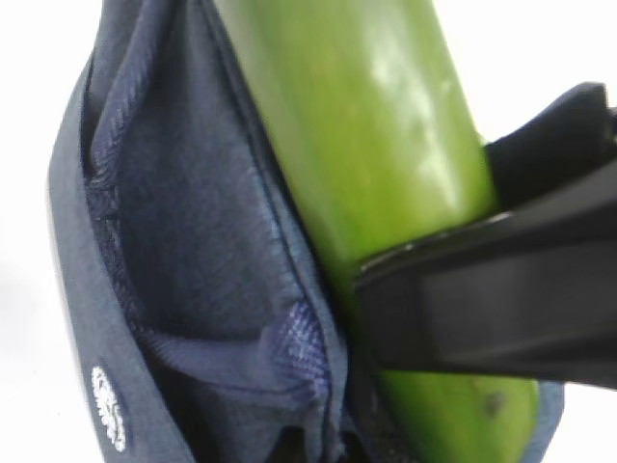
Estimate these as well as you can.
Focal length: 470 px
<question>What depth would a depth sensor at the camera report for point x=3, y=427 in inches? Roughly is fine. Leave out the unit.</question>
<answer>10</answer>
